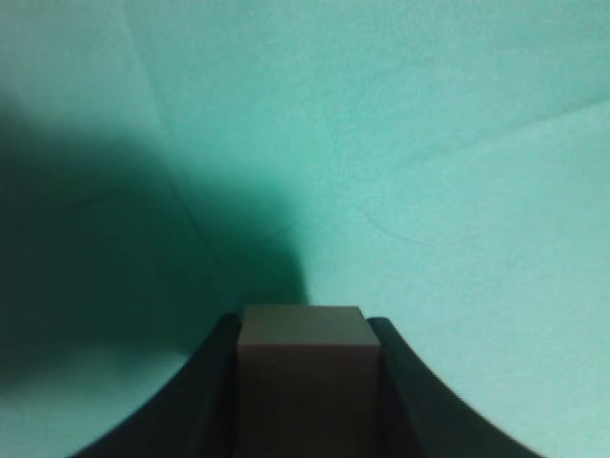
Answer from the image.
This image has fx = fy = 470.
Query: Assess if the spot at 325,413 is at a larger distance from the camera than the spot at 102,41. Reply YES or NO.
Result: NO.
Query: What's the range from the camera to the spot at 359,20?
Result: 143 millimeters.
Query: how far is it the spot at 357,250 to the spot at 202,247
Result: 48 millimeters.
Query: How far does the spot at 359,20 sit from the spot at 189,78?
Result: 54 millimeters.
Query: Could you check if the spot at 174,239 is closer to the camera than 230 millimeters? Reply YES or NO.
Result: YES.
